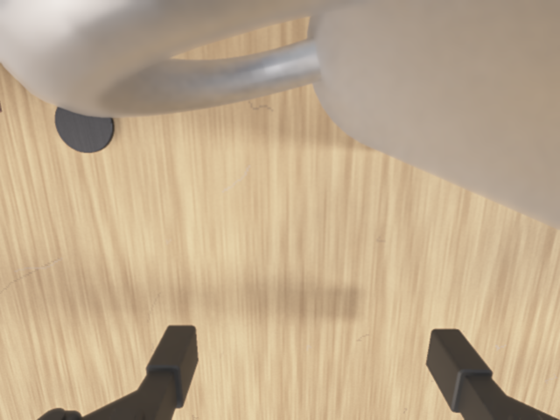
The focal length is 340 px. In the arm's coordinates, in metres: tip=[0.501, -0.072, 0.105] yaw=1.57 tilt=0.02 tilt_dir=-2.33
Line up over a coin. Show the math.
Coin: at (84, 130)
Going straight down, the gripper lands at: (308, 304)
Offset right in the image ≈ -0.076 m
Offset up in the image ≈ 0.064 m
Image right, in the arm's axes = (cos(yaw), sin(yaw)) = (cos(1.57), sin(1.57)) = (0.001, 1.000)
Image up, in the arm's axes = (-sin(yaw), cos(yaw)) = (-1.000, 0.001)
Move = offset right × image right + offset up × image up = -0.076 × (0.001, 1.000) + 0.064 × (-1.000, 0.001) = (-0.064, -0.076) m
New position = tip + move = (0.501, -0.072) + (-0.064, -0.076) = (0.437, -0.148) m
Distance to move = √((-0.064)² + (-0.076)²) = 0.099 m
Lined up before moving (within 0.02 m)? 0.099 ≥ 0.02, so no
